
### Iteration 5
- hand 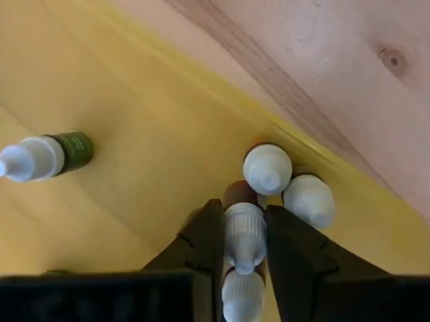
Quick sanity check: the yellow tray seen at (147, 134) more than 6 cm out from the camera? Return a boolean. true
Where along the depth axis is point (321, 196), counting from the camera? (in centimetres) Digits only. 10.1
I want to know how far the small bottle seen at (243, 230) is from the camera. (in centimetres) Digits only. 9.1
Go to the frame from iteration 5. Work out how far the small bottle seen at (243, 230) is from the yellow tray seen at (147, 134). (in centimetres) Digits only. 7.6
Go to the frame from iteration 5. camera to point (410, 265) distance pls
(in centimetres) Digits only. 13.9

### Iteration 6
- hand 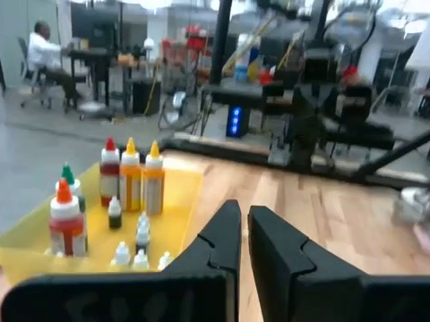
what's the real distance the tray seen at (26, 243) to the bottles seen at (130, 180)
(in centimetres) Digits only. 18.9
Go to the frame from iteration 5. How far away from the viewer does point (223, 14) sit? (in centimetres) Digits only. 12.9
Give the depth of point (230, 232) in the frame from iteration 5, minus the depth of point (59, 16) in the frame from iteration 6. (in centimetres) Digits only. -373.7
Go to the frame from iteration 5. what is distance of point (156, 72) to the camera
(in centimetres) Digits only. 13.8
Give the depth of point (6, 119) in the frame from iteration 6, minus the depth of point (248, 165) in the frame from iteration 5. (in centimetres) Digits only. 295.0
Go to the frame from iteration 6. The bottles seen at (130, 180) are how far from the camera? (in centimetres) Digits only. 50.1
